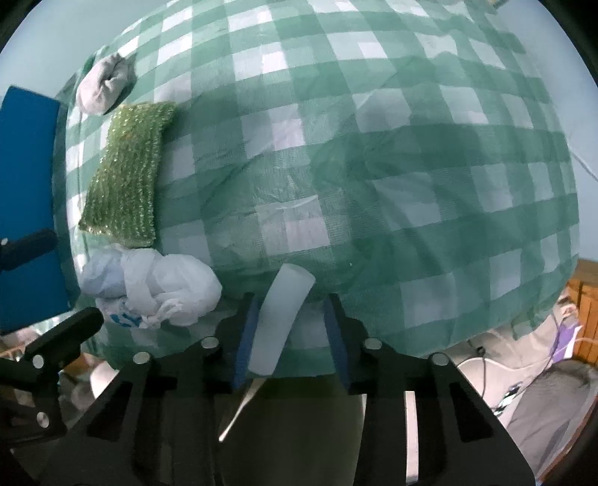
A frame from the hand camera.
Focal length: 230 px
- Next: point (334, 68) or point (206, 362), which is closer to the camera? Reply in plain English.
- Comparing point (334, 68) and point (206, 362), the smaller distance from the camera belongs to point (206, 362).
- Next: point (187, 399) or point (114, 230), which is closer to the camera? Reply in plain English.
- Comparing point (187, 399) and point (114, 230), the smaller distance from the camera belongs to point (187, 399).
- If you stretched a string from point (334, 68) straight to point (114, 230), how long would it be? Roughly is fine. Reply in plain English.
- The real-world distance between point (334, 68) and point (114, 230) is approximately 19cm.
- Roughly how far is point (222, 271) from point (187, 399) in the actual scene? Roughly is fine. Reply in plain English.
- A straight line from point (222, 271) to point (187, 399) would be 9cm long.
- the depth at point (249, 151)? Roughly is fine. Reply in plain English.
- Point (249, 151) appears at a camera distance of 12cm.
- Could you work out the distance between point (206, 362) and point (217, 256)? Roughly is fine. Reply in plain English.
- The 3D distance between point (206, 362) and point (217, 256) comes to 7cm.
